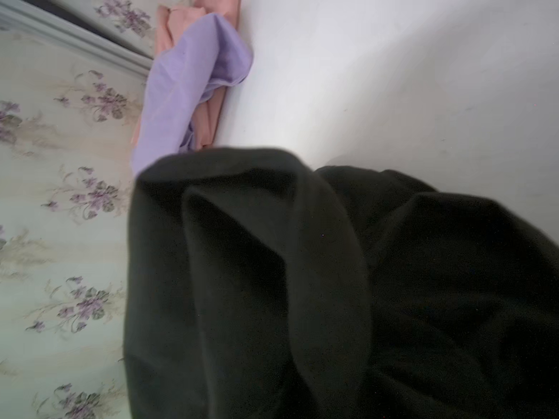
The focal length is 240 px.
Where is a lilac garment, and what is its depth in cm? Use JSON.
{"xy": [207, 61], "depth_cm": 30.2}
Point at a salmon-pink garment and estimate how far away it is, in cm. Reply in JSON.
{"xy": [174, 20], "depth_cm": 37.7}
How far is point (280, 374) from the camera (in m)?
0.074
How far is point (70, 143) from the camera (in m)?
0.541
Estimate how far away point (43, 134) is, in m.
0.511
